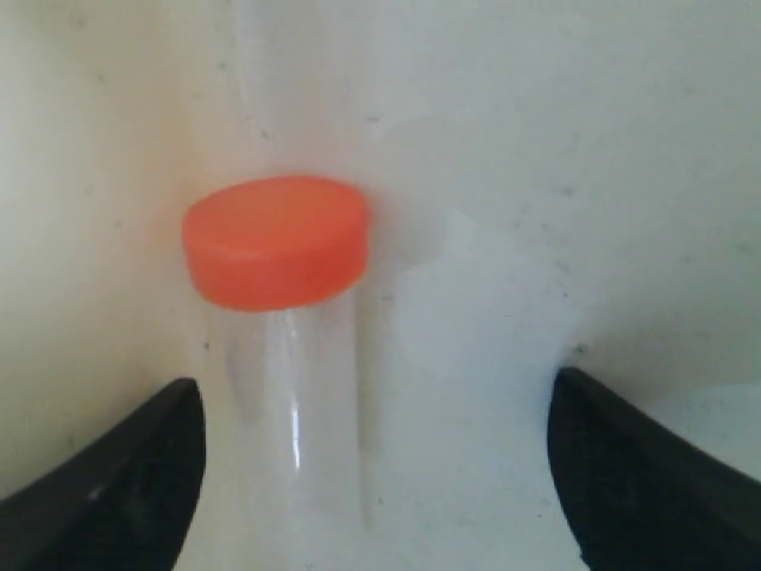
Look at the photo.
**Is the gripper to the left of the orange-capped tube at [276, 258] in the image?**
no

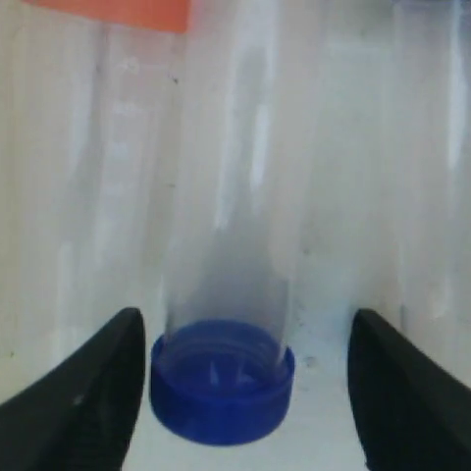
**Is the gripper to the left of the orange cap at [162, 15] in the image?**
no

